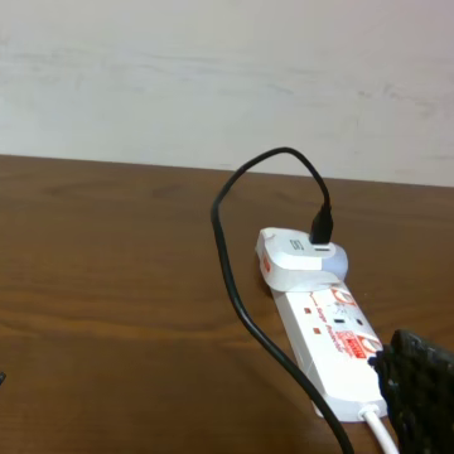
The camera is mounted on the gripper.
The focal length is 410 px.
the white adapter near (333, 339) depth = 307 mm
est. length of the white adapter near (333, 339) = 158 mm
